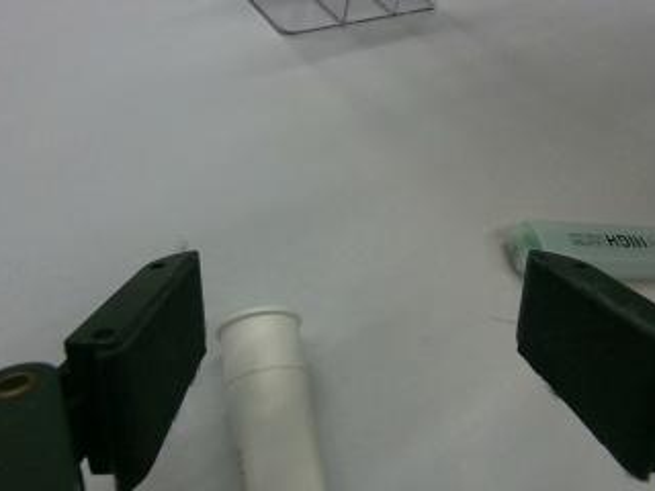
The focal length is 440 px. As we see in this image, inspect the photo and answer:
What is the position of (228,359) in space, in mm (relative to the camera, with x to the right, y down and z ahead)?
(-28, 32, 125)

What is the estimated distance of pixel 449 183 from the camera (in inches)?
8.28

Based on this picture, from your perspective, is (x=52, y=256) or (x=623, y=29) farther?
(x=623, y=29)

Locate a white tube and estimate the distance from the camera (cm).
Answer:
(271, 393), 11.8 cm

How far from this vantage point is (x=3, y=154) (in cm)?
17.7

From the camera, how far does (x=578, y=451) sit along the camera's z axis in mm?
144

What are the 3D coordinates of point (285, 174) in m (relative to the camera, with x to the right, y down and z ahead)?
(-0.018, -0.031, 0.196)

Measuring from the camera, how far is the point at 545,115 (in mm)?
259

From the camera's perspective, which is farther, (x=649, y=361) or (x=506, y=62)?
(x=506, y=62)

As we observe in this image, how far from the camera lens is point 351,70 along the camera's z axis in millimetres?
253

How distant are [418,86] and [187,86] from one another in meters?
0.128

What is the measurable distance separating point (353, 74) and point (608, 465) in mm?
214

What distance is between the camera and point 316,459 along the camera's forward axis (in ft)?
0.374

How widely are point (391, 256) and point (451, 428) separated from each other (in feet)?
0.220

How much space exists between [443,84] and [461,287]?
0.460 ft

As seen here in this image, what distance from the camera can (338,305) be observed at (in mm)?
161

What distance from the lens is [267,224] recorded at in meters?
0.178

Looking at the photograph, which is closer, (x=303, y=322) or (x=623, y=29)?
(x=303, y=322)
